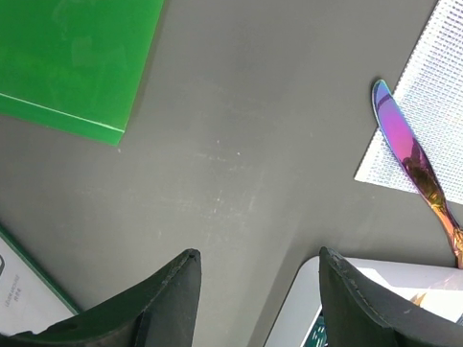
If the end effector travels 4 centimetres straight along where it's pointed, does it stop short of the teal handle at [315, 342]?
no
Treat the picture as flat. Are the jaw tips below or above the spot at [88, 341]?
above
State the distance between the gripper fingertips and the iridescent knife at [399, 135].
about 15.1 centimetres
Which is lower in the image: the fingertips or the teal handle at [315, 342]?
the teal handle at [315, 342]
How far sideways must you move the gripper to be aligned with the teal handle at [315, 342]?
right 4.4 centimetres
